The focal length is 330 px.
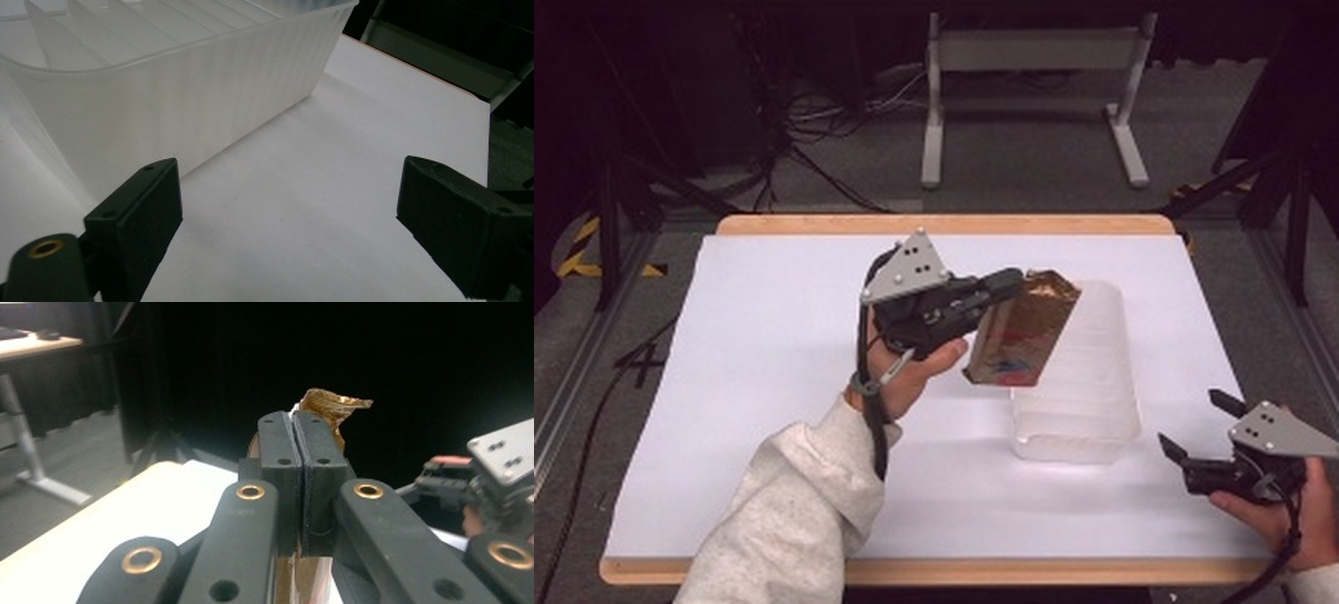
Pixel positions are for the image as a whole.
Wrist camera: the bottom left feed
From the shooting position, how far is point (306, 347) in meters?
1.086

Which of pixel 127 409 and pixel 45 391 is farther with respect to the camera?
pixel 45 391

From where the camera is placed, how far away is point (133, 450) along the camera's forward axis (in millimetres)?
1539

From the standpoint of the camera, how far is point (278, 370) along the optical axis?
1.166 metres

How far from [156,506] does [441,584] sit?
0.492m

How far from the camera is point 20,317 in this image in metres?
1.593

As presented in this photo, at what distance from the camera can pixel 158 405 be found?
145.8 centimetres

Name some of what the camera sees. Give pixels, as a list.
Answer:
- packet (333, 407)

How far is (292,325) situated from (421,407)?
19.10 inches

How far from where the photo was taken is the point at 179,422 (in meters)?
1.515

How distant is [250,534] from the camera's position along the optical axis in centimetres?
6.2

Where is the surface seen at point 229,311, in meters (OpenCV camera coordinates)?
(-0.134, -0.509, 1.186)

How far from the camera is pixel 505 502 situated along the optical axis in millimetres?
290

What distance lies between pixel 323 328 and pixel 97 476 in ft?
4.558

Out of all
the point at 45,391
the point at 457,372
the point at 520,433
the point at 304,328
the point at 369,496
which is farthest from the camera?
the point at 45,391

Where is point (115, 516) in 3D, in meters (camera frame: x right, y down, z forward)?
(-0.218, 0.091, 0.474)

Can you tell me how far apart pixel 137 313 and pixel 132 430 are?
507 mm

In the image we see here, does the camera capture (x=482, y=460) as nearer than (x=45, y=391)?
Yes
